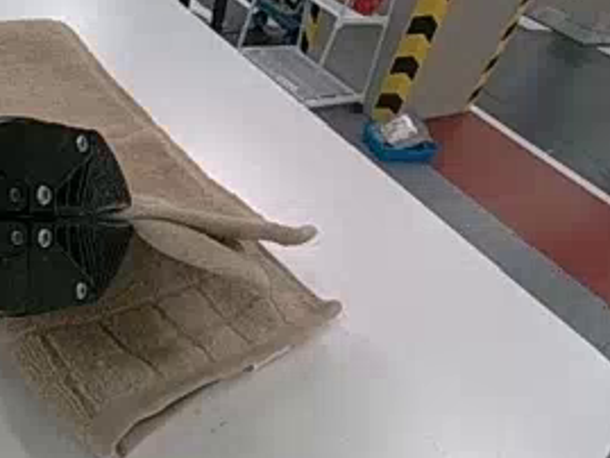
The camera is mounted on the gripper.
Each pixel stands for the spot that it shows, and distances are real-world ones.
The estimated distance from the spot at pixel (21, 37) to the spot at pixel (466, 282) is 0.449 meters.
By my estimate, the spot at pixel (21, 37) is 0.443 meters from the camera.
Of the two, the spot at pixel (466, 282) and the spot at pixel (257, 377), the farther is the spot at pixel (466, 282).
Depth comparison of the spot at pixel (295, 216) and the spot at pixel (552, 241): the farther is the spot at pixel (552, 241).
